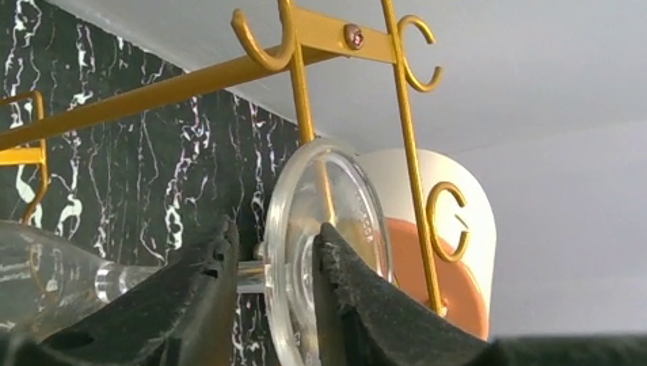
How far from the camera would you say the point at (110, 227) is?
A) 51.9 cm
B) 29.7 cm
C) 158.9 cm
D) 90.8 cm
A
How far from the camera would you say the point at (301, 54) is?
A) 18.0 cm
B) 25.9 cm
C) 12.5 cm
A
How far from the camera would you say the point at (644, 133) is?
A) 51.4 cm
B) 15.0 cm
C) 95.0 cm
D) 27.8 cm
C
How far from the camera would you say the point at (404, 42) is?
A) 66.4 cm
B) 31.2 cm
A
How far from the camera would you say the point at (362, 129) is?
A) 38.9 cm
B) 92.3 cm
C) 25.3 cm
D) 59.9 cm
B
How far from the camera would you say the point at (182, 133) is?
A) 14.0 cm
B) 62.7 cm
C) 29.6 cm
B
